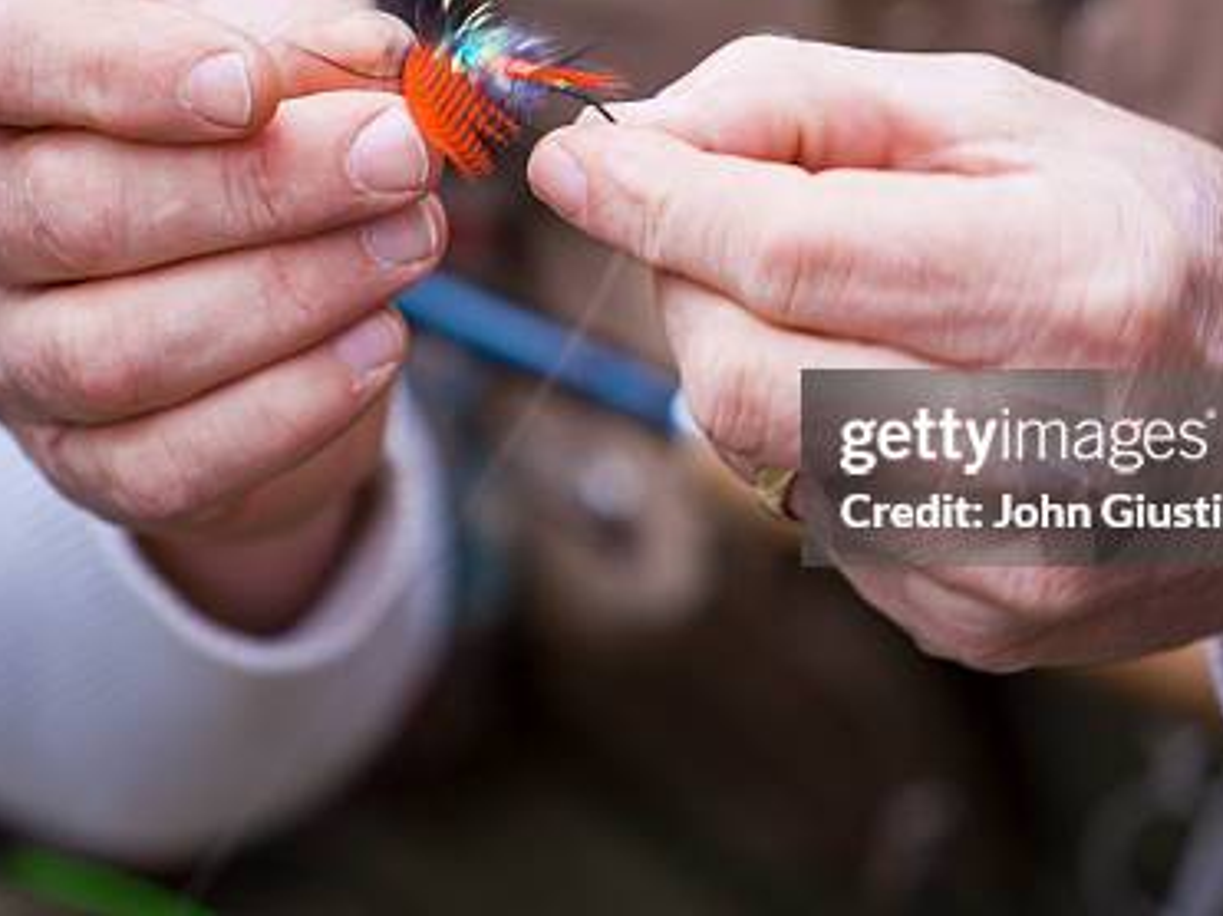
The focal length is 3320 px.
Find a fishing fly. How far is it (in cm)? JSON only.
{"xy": [486, 77], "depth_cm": 52.9}
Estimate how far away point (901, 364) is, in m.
0.486
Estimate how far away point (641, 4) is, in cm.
77.0
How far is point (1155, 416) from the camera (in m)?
0.493
